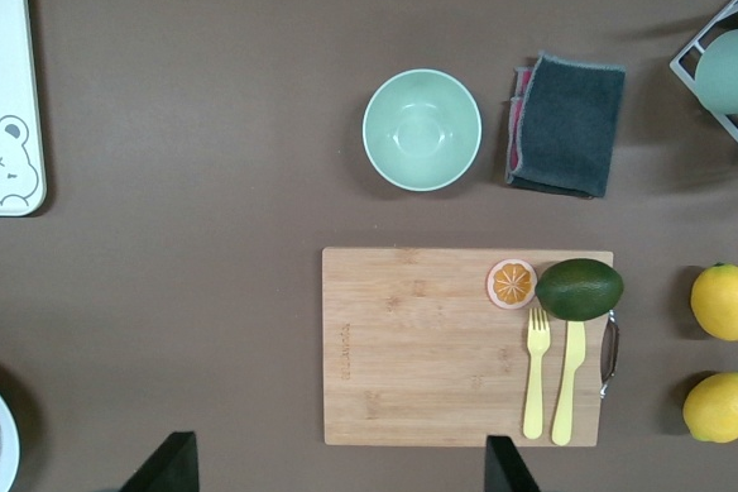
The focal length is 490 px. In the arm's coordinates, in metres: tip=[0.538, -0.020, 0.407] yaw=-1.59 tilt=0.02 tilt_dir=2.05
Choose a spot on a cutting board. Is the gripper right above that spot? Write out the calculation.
Cutting board: pixel (412, 343)
Going straight down, the gripper lands at: (372, 277)
Offset right in the picture ≈ 0.045 m
Offset up in the picture ≈ -0.078 m
Picture right, in the arm's axes = (cos(yaw), sin(yaw)) = (cos(-1.59), sin(-1.59)) = (-0.019, -1.000)
Picture up, in the arm's axes = (-sin(yaw), cos(yaw)) = (1.000, -0.019)
Move = offset right × picture right + offset up × picture up = 0.045 × (-0.019, -1.000) + (-0.078) × (1.000, -0.019) = (-0.079, -0.044) m
Goal = tip + move = (0.538, -0.020) + (-0.079, -0.044) = (0.459, -0.064) m
Distance to move = √((-0.079)² + (-0.044)²) = 0.090 m
Lined up (within 0.02 m)? 0.090 ≥ 0.02, so no
